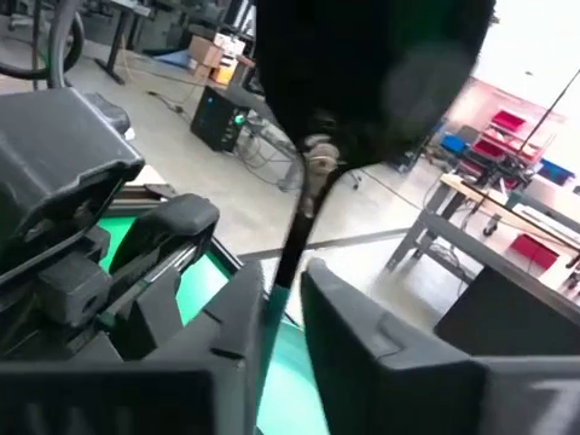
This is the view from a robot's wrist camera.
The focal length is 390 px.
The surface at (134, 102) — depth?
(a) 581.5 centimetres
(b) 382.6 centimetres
(b)

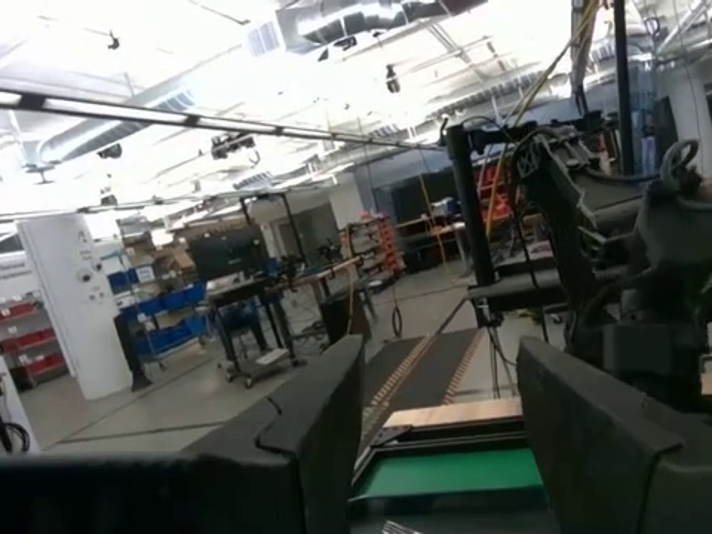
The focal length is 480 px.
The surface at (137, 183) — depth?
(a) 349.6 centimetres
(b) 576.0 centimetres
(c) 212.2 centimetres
(b)

